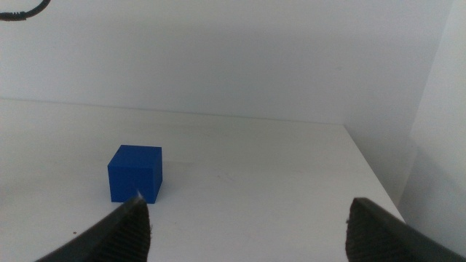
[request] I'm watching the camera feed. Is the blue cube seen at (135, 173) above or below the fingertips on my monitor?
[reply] Above.
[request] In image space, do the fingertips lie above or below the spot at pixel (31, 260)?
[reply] Above.
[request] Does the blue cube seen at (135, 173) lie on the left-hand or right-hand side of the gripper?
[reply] Left.
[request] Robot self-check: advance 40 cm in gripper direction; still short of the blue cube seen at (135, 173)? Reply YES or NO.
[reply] NO.
